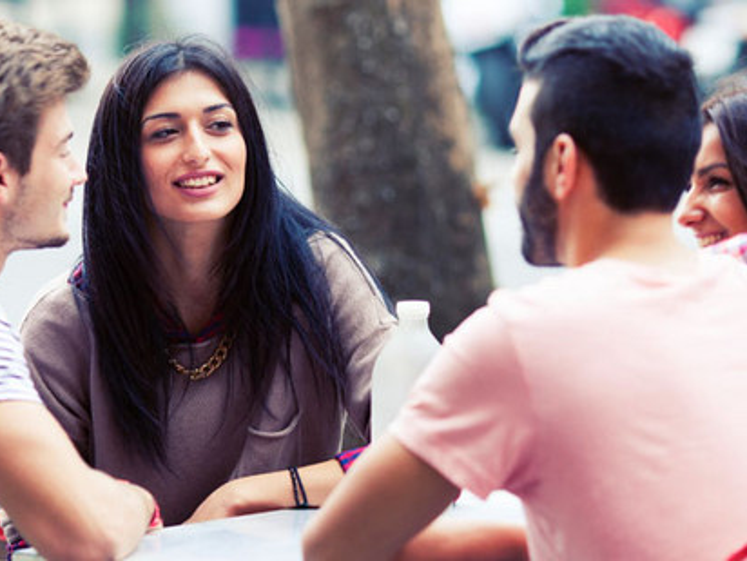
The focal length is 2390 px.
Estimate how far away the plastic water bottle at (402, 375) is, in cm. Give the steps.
Endpoints: (424, 301), (373, 441)
Physical size ≈ 17.5 cm
Apparent size = √((424 - 373)² + (441 - 301)²) = 149 px
Depth = focal length · physical size / apparent size = 2390 · 17.5 / 149 = 280.7 cm
